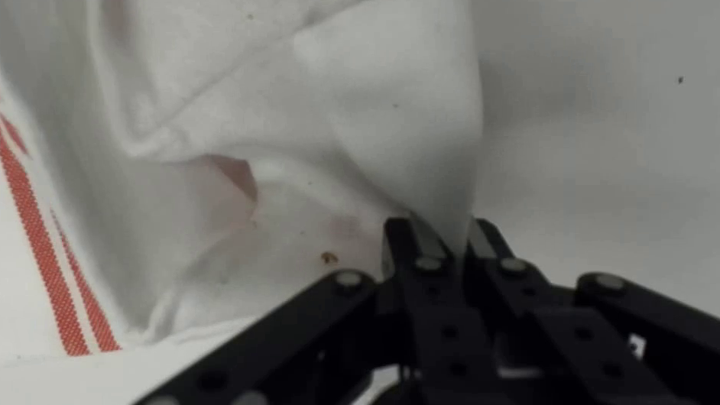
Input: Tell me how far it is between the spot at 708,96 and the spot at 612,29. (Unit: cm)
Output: Around 4.7 centimeters.
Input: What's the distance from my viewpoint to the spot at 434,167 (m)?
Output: Around 0.161 meters.
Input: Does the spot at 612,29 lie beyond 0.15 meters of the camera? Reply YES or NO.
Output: YES.
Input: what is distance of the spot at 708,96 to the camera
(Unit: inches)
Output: Around 8.8 inches.
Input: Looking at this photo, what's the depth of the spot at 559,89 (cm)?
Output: Around 22.5 centimeters.
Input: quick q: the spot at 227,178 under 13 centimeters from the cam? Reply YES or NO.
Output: NO.
